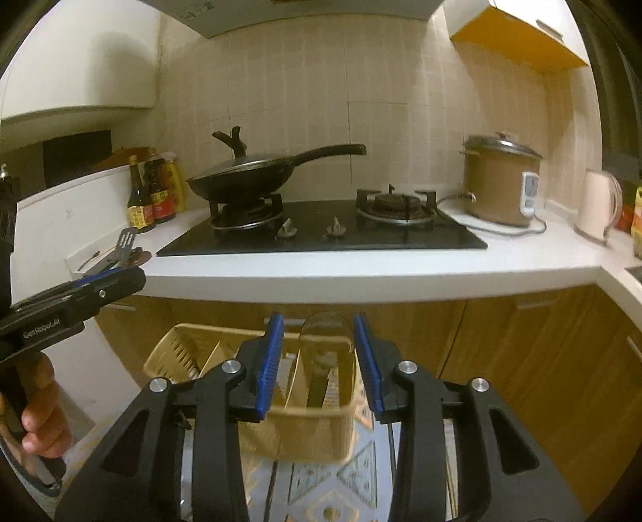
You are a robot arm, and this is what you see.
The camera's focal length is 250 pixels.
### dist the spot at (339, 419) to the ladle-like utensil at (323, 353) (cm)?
6.2 centimetres

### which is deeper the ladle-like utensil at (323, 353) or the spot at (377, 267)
the spot at (377, 267)

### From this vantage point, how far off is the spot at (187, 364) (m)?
0.223 metres

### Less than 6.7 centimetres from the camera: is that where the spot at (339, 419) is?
no

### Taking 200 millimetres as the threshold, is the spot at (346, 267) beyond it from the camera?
yes

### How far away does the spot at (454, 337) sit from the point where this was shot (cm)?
43.4 centimetres

